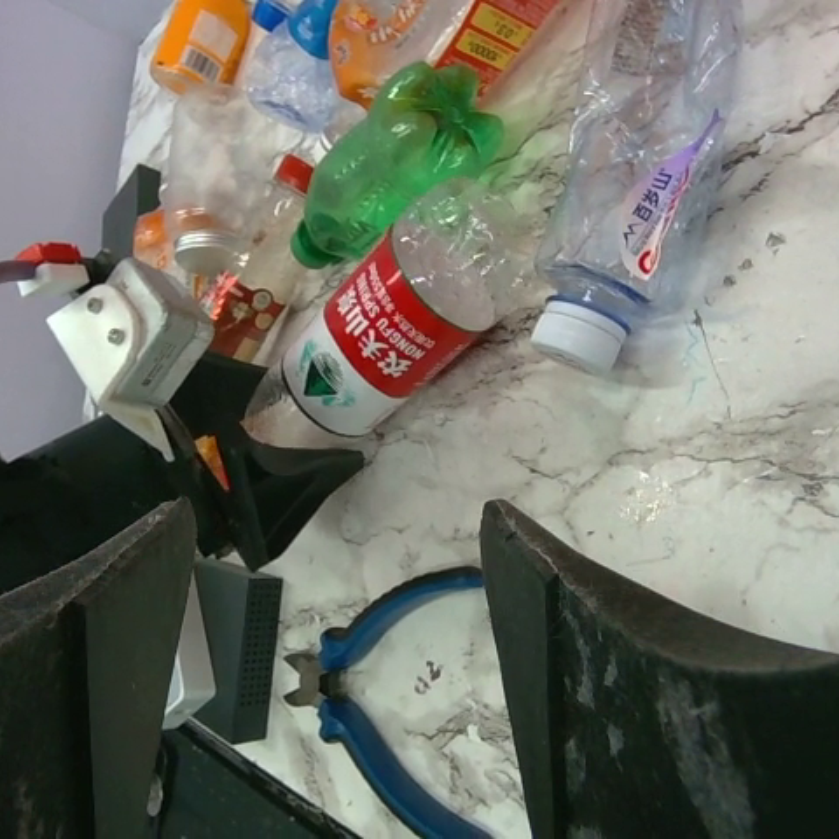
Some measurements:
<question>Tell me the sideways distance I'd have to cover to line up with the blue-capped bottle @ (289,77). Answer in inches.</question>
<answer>1.6 in to the left to line up with the blue-capped bottle @ (289,77).</answer>
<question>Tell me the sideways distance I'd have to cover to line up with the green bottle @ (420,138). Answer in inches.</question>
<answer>1.3 in to the right to line up with the green bottle @ (420,138).</answer>
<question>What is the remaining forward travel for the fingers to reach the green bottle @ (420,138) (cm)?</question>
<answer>The green bottle @ (420,138) is 20.9 cm ahead.</answer>
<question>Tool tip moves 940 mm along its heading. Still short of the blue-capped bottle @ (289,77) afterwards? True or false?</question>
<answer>False</answer>
